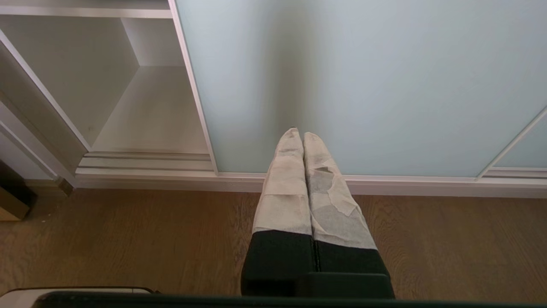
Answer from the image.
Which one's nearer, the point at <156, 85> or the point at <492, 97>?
point at <492, 97>
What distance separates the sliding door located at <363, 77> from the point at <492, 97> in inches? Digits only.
13.2
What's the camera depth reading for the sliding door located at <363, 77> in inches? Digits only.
24.3
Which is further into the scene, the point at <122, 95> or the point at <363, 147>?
point at <122, 95>
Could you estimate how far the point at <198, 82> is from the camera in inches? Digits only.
24.8
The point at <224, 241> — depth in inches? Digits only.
33.6
